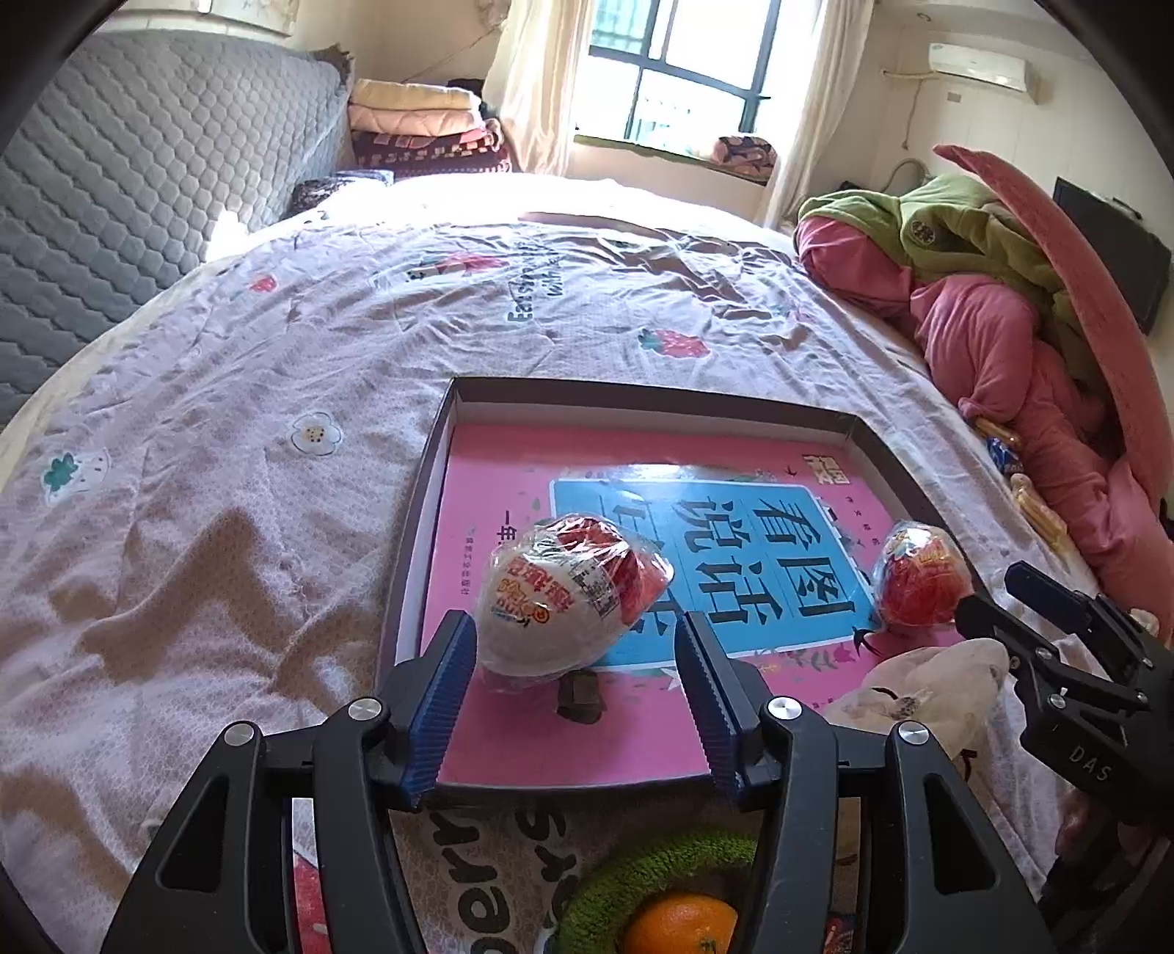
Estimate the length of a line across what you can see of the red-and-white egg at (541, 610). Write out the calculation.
Real span ≈ 6.7 cm
Edges: (483, 670), (621, 529)
Apparent span = √((621 - 483)² + (670 - 529)²) = 197 px
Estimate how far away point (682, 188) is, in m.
2.245
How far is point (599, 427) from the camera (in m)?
0.286
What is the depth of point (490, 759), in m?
0.137
